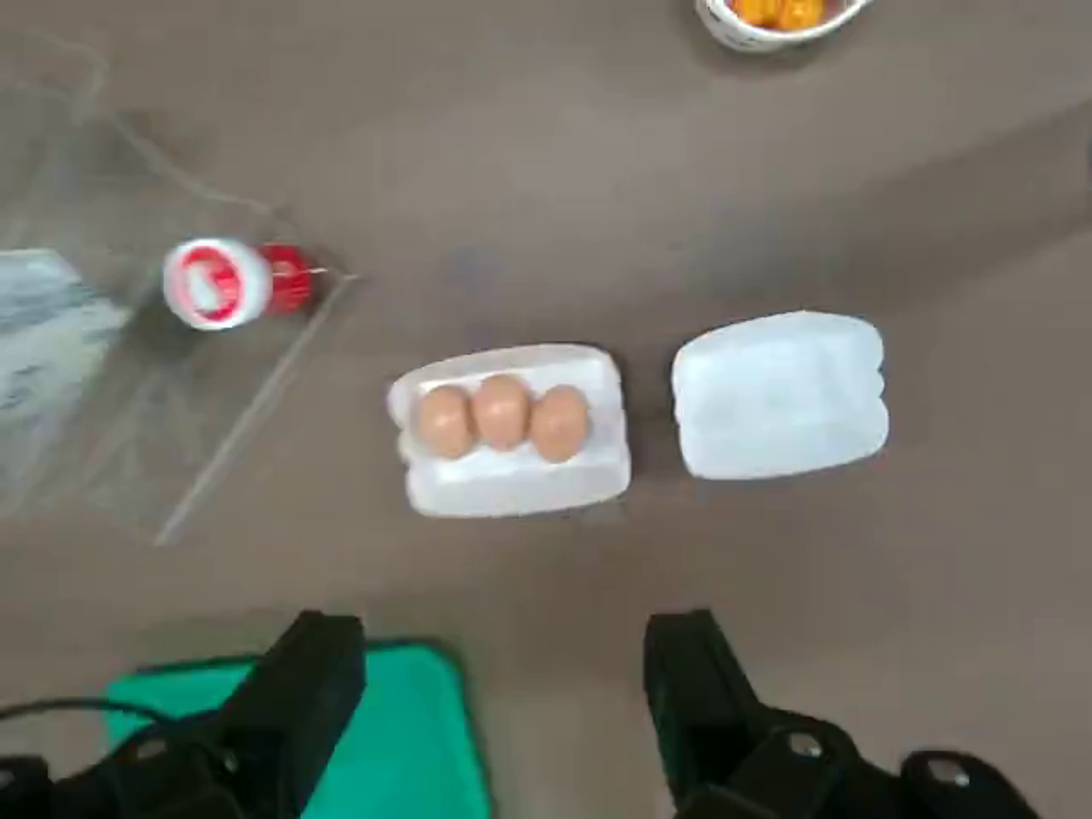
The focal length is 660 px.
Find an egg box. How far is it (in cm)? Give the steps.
Location: (483, 485)
Edges: (398, 446), (623, 418)
Size in the image = √((623 − 398)² + (446 − 418)²) = 227 px
Actual size ≈ 17.4 cm
Distance = focal length × actual size ÷ size in the image = 660 × 17.4 ÷ 227 = 50.6 cm
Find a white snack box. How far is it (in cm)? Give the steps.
Location: (778, 393)
Edges: (676, 410), (883, 380)
Size in the image = √((883 − 676)² + (410 − 380)²) = 209 px
Actual size ≈ 14.6 cm
Distance = focal length × actual size ÷ size in the image = 660 × 14.6 ÷ 209 = 46.1 cm
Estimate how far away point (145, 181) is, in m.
0.497
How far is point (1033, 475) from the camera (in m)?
0.508
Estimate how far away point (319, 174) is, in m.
0.488
